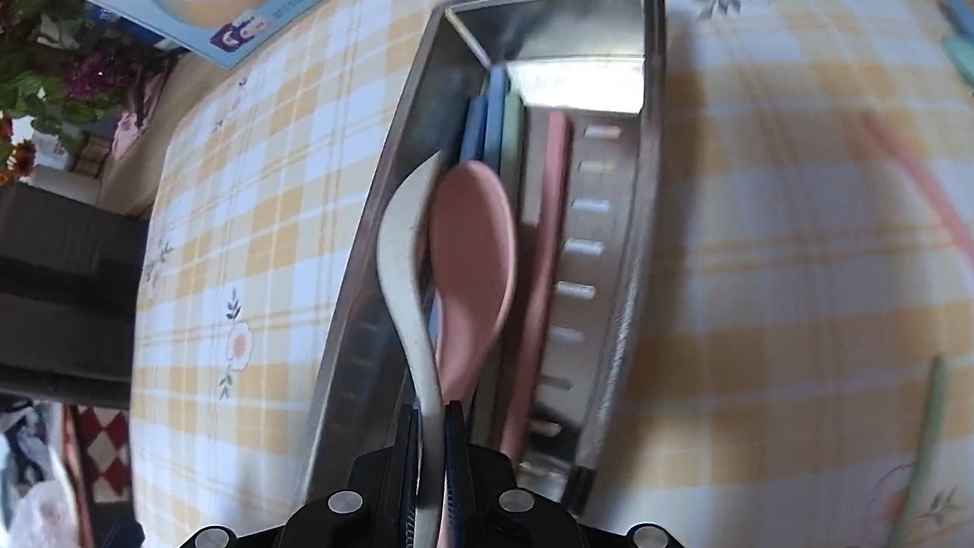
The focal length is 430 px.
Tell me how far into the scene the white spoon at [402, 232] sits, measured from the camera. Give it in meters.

0.132 m

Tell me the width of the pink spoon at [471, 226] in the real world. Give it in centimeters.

2.7 cm

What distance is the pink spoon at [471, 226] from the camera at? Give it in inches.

5.4 in

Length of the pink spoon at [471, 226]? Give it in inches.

2.8 in

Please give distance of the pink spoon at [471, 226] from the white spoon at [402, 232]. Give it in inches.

0.9 in

